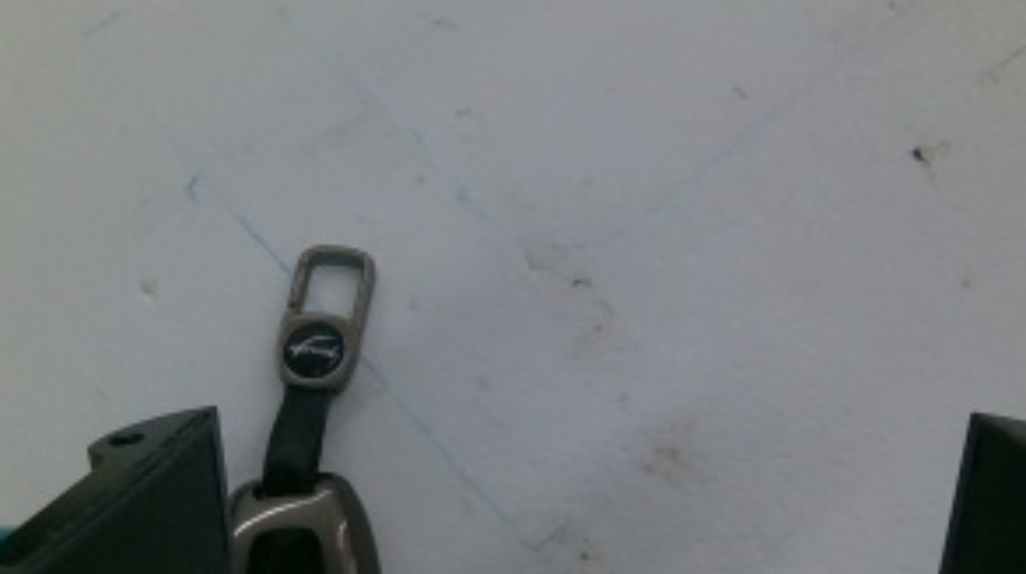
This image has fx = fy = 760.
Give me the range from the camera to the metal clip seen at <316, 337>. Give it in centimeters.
approx. 19.9 centimeters

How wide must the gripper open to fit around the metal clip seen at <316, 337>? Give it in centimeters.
approx. 2.1 centimeters

